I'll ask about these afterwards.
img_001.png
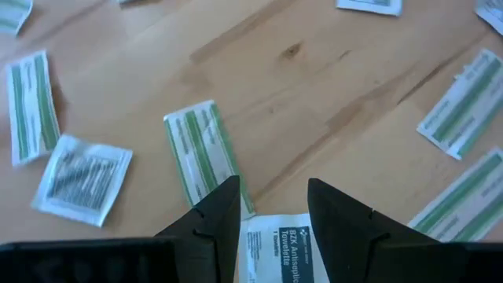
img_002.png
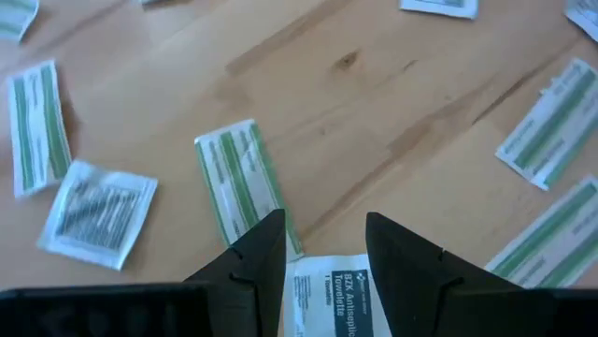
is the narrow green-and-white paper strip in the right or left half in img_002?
left

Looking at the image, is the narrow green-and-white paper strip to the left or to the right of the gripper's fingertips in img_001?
left

